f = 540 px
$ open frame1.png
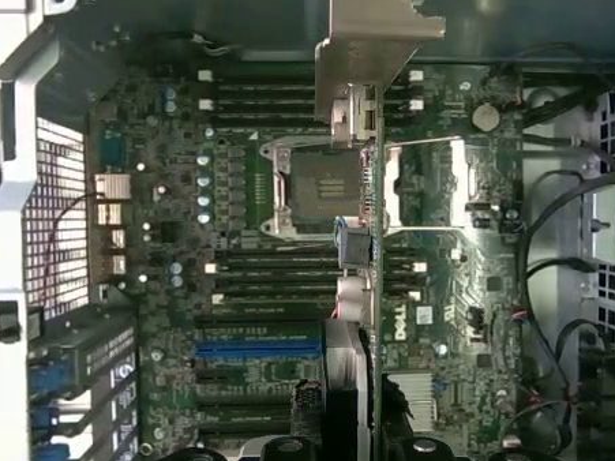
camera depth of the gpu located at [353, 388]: 13.4 cm.
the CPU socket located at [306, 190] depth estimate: 39.1 cm.
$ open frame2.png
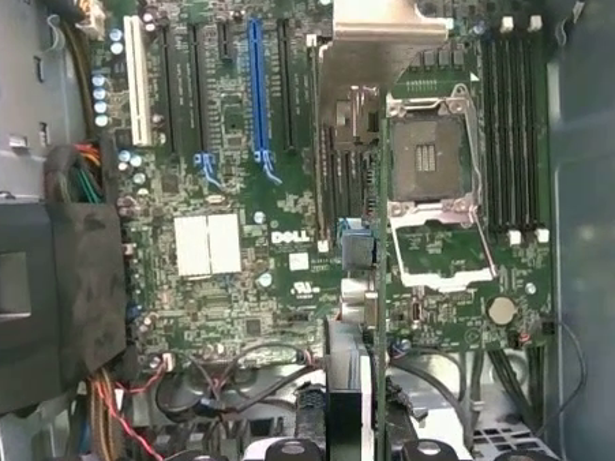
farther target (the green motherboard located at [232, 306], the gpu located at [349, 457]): The green motherboard.
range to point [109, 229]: 34.2 cm.
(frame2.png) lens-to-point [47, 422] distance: 29.5 cm.
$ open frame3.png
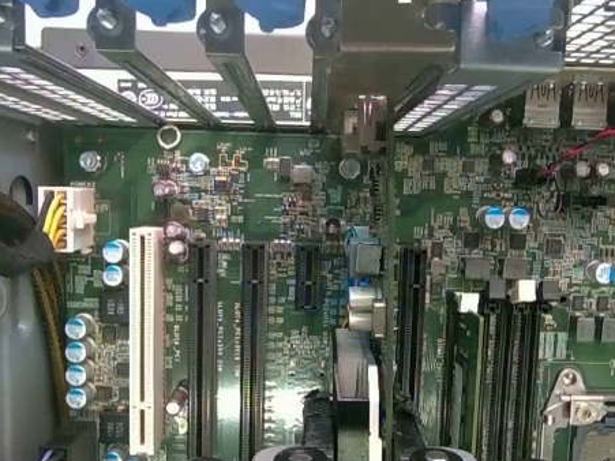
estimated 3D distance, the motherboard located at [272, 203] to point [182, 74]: 9.1 cm.
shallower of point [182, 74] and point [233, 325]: Point [182, 74].
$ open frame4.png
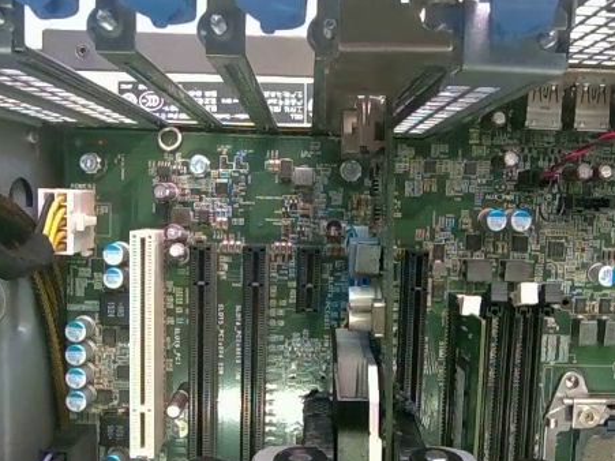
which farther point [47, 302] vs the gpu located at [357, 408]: Point [47, 302].
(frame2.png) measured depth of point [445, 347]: 39.1 cm.
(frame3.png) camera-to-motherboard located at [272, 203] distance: 21.0 cm.
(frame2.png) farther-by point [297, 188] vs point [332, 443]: 25.6 cm.
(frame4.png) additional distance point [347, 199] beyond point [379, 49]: 11.1 cm.
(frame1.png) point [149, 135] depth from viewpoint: 39.1 cm.
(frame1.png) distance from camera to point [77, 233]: 34.1 cm.
